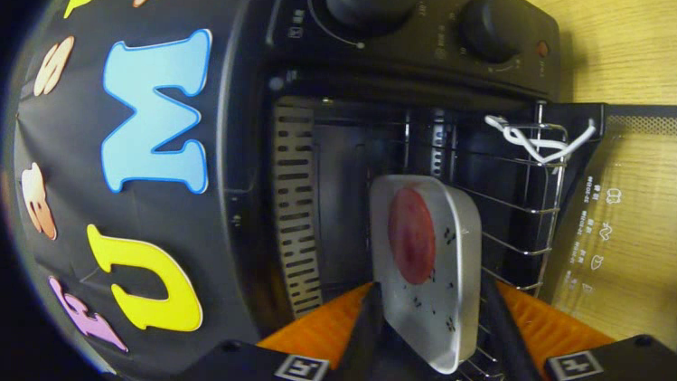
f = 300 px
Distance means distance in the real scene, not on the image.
The spot at pixel (548, 232) and the spot at pixel (596, 243) are four centimetres apart.
The spot at pixel (340, 62) and the spot at pixel (532, 33) are ten centimetres apart.
The spot at pixel (220, 185) and the spot at pixel (562, 256) are twenty centimetres apart.
From the viewpoint of this photo, the spot at pixel (220, 185) is eleven centimetres away.
Measured from the camera, the spot at pixel (532, 33) is ten centimetres away.
The spot at pixel (548, 232) has a depth from the camera of thirteen centimetres.
